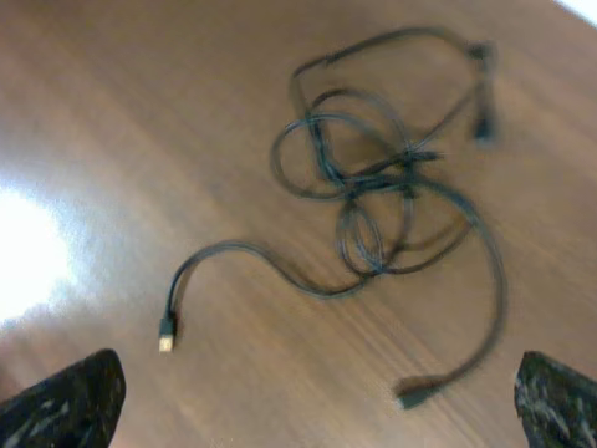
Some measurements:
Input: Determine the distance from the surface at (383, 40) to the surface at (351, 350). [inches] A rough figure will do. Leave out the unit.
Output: 13
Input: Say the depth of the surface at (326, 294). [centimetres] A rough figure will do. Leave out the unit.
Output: 40
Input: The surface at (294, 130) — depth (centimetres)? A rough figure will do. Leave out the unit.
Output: 44
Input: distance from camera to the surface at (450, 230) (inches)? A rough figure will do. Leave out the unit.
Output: 16
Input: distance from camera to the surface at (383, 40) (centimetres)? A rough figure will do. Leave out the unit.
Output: 45
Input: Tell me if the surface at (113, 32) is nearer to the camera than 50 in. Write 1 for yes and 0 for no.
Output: 1
